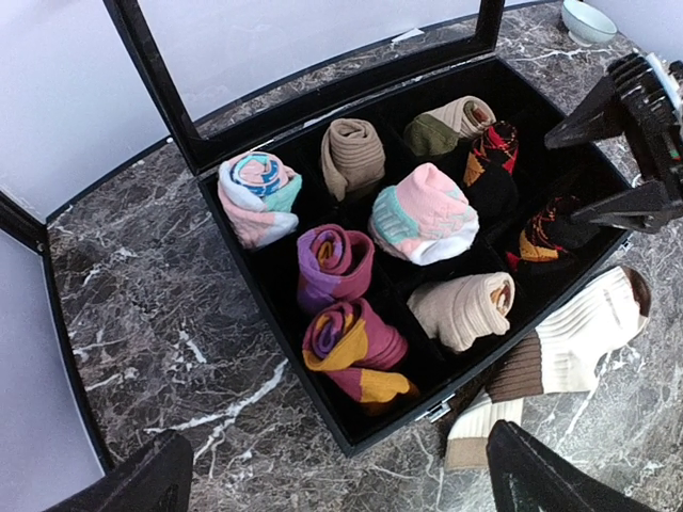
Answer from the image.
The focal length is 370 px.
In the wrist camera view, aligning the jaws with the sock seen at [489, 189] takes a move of 0.130m to the right and 0.023m up.
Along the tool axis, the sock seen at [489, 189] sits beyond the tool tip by 0.226m.
